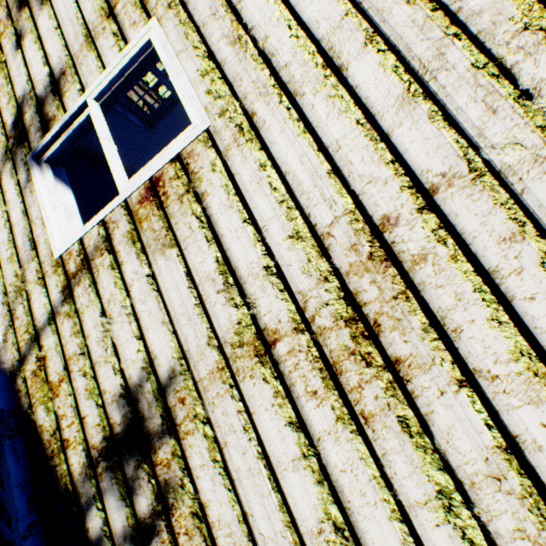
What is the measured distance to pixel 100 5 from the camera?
217cm

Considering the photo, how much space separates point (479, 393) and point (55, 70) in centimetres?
368

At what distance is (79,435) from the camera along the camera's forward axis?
188 cm

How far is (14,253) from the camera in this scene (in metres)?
2.35

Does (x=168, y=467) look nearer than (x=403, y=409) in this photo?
No

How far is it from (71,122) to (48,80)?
0.55 meters

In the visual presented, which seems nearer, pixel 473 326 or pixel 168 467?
pixel 473 326

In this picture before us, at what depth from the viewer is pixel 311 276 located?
4.46ft

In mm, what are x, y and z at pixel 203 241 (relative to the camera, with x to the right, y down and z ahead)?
(-413, -185, 1620)

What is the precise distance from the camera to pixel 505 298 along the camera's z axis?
106 cm

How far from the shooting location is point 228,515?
142 centimetres

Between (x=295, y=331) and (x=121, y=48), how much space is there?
2.42m

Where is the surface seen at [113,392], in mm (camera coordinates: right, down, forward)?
(-1052, 783, 1796)

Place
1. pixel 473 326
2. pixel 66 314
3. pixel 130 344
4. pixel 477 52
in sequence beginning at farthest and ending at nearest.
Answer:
1. pixel 66 314
2. pixel 130 344
3. pixel 477 52
4. pixel 473 326

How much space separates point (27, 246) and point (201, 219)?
1752 mm

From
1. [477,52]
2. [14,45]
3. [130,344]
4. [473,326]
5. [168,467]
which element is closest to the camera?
[473,326]

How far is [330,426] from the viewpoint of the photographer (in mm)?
1270

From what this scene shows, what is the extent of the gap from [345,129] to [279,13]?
0.85m

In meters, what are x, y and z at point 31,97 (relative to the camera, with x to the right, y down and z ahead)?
(-2.17, -1.57, 2.45)

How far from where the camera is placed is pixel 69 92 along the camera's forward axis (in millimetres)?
2236

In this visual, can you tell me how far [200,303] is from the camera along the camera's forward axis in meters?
1.59

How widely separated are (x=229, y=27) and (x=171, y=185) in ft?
3.35

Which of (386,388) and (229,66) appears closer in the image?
(386,388)
